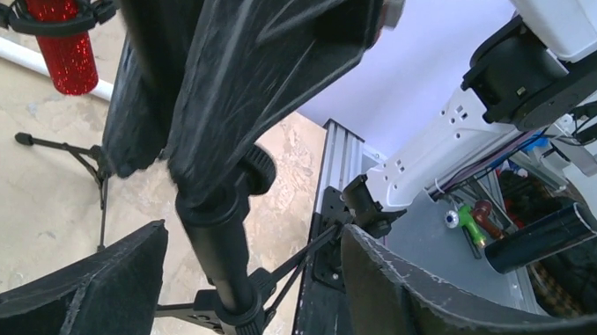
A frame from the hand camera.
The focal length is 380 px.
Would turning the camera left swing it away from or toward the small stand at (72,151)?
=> toward
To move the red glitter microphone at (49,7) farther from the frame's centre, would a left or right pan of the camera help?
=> right
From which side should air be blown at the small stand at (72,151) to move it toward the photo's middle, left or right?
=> left
